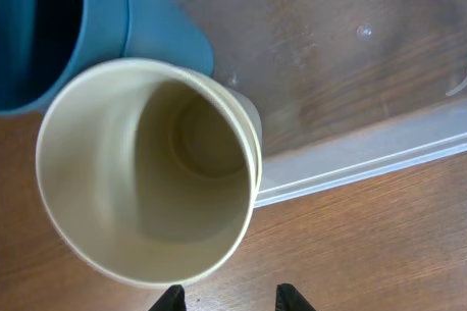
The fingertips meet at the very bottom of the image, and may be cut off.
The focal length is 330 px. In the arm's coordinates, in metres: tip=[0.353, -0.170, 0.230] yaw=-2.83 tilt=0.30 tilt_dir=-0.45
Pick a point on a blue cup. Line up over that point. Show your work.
Blue cup: pixel (1, 50)
Where the gripper would land: (288, 159)
Offset right in the image: about -0.123 m
Offset up in the image: about 0.077 m
Image right, in the arm's axes = (cos(yaw), sin(yaw)) = (cos(-2.83), sin(-2.83)) = (-0.952, -0.307)
Image up, in the arm's axes = (-sin(yaw), cos(yaw)) = (0.307, -0.952)
Move = offset right * image right + offset up * image up = -0.123 * (-0.952, -0.307) + 0.077 * (0.307, -0.952) = (0.141, -0.036) m
Goal = tip + move = (0.353, -0.170) + (0.141, -0.036) = (0.494, -0.206) m
Length of the move = sqrt(0.141^2 + (-0.036)^2) = 0.146 m
Lined up before the move (within 0.02 m)? 0.146 >= 0.02, so no
